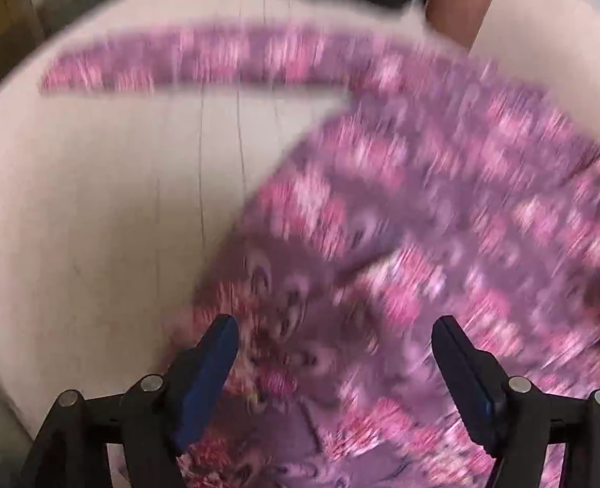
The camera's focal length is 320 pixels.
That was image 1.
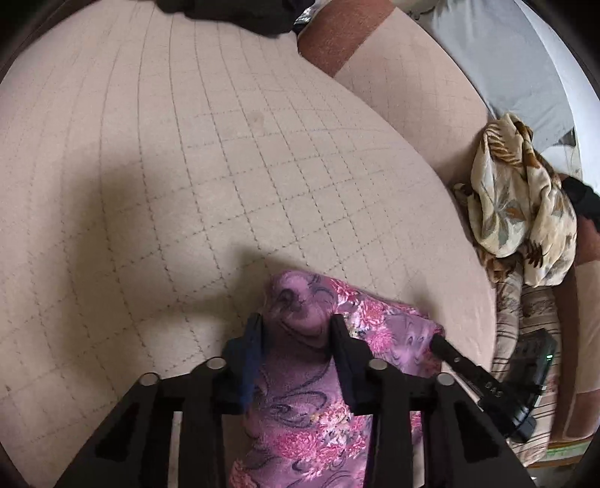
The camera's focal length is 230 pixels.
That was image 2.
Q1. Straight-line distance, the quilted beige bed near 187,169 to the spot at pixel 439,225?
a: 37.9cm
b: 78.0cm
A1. a

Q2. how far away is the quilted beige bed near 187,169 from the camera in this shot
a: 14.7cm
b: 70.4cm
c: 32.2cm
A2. a

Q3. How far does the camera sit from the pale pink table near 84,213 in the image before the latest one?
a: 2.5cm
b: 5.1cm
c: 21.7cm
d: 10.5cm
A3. c

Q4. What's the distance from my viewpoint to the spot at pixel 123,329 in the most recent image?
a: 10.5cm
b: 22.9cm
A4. a

